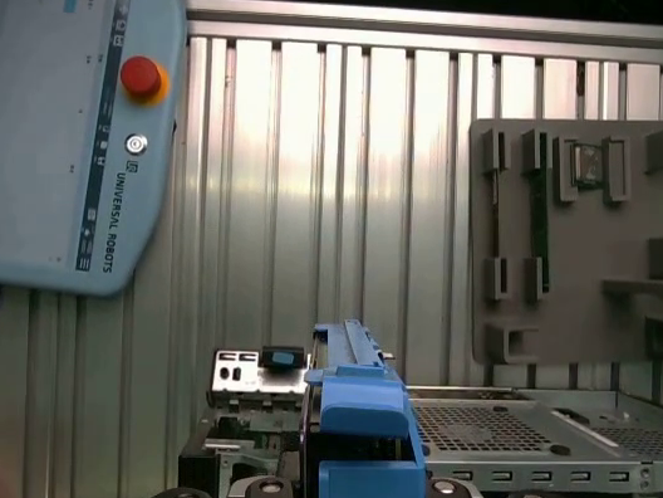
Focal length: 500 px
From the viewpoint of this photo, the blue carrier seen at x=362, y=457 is 10.7 cm away.
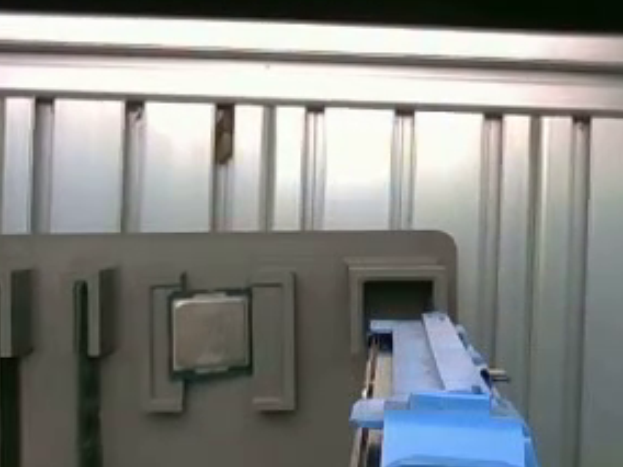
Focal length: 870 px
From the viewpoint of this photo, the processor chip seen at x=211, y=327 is 37.6 cm away.
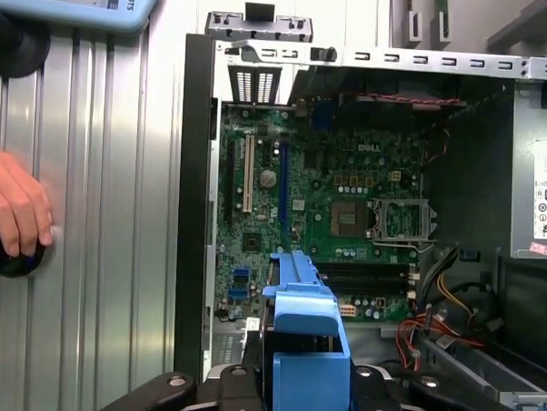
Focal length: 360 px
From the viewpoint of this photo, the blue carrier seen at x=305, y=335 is 10.7 cm away.
